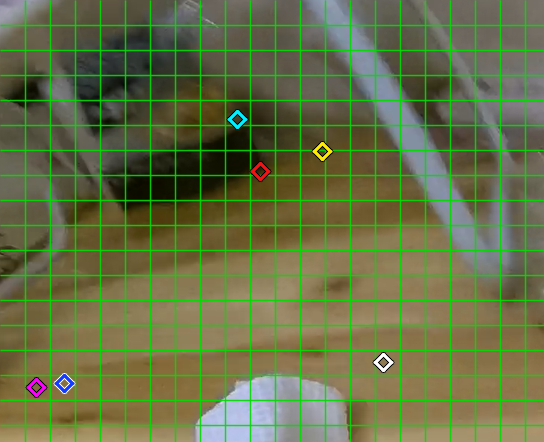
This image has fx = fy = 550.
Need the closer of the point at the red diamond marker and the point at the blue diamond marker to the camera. point at the blue diamond marker
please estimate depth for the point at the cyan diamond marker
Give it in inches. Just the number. 24.4
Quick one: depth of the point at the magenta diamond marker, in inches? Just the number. 13.0
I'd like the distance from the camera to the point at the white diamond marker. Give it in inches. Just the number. 9.3
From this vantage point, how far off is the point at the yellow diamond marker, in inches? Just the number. 24.6
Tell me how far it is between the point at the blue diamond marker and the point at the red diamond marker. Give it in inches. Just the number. 14.6
